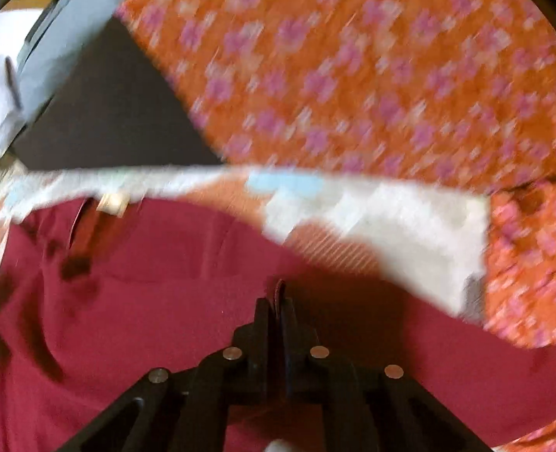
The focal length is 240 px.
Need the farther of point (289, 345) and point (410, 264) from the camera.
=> That would be point (410, 264).
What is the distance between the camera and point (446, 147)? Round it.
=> About 24 centimeters.
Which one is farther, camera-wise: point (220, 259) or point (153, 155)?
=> I think point (153, 155).
